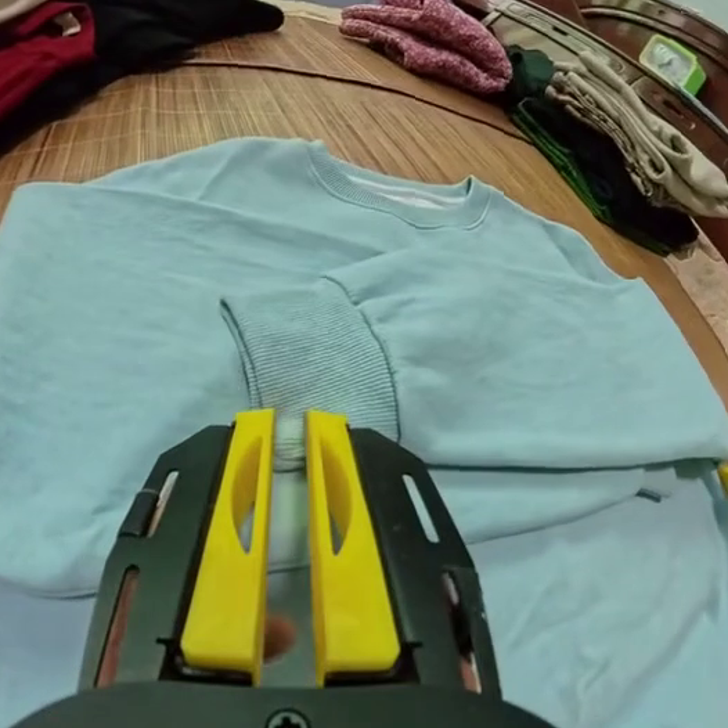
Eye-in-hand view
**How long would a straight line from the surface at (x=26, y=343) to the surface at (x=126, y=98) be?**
44.0 centimeters

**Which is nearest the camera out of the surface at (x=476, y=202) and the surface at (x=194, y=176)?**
the surface at (x=194, y=176)

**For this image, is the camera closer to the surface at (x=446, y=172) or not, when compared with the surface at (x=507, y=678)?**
nope

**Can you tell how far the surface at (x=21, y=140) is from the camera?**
30.6 centimeters

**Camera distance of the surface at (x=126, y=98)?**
40.6 centimeters

